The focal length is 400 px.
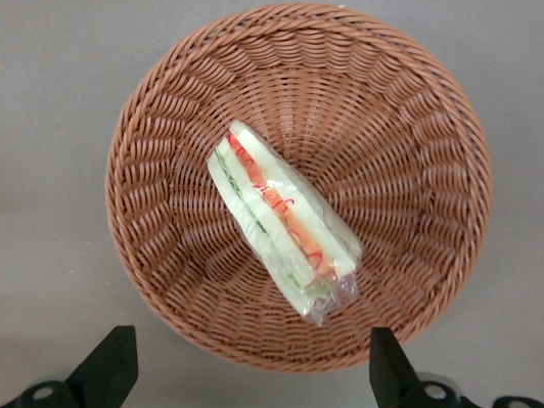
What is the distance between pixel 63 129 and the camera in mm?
350

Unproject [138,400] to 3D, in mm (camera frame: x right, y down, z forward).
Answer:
(-144, 212, 430)

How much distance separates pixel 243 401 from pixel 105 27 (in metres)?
0.381

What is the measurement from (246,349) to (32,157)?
0.255 m

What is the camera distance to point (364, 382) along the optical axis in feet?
1.331

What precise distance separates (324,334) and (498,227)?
0.605 feet

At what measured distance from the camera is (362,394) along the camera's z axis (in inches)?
16.12

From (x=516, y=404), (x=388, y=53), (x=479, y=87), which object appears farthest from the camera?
(x=479, y=87)

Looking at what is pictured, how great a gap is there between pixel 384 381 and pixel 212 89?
25.6 centimetres

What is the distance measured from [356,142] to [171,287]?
0.650 ft

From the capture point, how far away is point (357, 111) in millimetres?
317

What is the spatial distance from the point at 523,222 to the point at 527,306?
0.087 m

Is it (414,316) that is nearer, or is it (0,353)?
(414,316)

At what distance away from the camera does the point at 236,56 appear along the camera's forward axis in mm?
289

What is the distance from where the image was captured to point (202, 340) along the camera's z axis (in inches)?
13.26

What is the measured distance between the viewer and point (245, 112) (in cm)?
32.2

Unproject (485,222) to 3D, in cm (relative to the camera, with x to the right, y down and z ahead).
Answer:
(16.0, 1.4, 29.1)

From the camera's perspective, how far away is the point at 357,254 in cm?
25.7

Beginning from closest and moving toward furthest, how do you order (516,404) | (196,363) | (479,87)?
1. (516,404)
2. (479,87)
3. (196,363)

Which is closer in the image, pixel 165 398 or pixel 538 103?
pixel 538 103

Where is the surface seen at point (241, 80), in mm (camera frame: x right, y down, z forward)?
(-24, -98, 316)

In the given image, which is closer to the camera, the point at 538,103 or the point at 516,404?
the point at 516,404

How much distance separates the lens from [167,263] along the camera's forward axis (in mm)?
345
